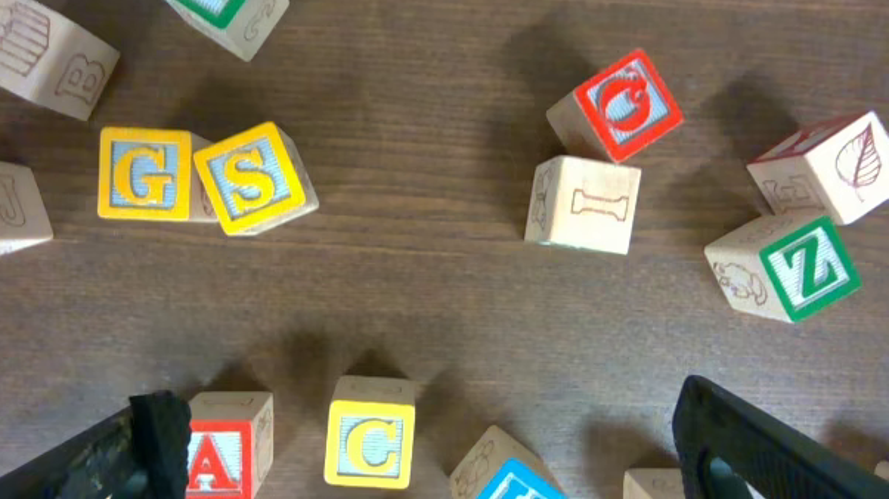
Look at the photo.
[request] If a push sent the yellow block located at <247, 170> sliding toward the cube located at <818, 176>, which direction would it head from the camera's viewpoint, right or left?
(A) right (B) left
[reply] (A)
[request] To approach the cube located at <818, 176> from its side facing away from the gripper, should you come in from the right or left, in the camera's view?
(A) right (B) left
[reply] (A)
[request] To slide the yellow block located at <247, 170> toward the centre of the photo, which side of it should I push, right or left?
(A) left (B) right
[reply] (A)
